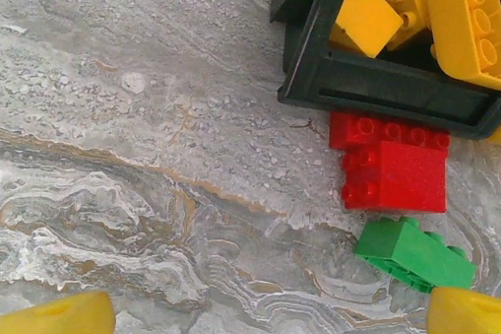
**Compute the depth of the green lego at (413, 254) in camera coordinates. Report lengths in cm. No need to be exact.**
Approx. 18 centimetres

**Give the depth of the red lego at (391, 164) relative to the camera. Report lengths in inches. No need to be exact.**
Approx. 7 inches

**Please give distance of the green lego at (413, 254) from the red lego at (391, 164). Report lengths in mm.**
Approx. 43 millimetres

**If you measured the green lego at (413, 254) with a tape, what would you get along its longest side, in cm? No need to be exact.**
Approx. 6 centimetres

